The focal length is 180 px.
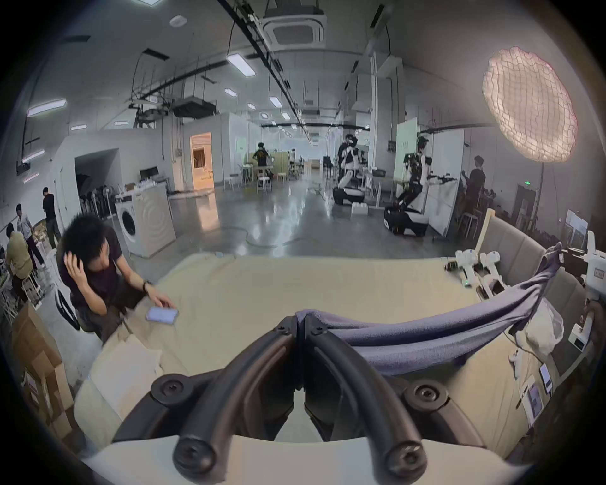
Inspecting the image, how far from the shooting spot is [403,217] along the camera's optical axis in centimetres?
230.8

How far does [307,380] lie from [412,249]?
7.917ft

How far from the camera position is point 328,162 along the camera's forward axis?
575.9 centimetres

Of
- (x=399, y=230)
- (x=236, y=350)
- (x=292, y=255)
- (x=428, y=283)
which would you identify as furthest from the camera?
(x=399, y=230)

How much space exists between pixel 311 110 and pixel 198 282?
7.449 metres

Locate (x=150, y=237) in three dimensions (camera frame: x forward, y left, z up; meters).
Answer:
(1.670, 1.877, 0.066)

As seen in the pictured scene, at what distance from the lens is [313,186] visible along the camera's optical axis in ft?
18.082

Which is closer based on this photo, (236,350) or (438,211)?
(236,350)

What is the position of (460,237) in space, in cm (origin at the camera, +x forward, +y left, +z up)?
(242.0, -282.7, 9.1)

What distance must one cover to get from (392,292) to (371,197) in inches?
158.84

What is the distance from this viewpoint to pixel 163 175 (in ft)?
16.597

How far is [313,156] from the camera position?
6127 mm

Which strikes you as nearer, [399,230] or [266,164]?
[399,230]

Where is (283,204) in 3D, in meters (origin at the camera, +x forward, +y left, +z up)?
(3.835, 0.434, 0.835)

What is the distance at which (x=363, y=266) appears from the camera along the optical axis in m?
0.895

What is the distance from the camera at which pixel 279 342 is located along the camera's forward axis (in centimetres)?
7.7

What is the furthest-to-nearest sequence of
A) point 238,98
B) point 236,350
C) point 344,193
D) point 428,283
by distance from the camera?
1. point 238,98
2. point 344,193
3. point 428,283
4. point 236,350

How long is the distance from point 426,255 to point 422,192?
182.9 cm

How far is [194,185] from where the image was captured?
5.811m

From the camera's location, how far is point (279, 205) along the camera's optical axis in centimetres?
378.0

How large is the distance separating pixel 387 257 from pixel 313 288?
57.58 inches

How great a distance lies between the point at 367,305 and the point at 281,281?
38.1 centimetres

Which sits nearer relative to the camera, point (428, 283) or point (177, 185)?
point (428, 283)
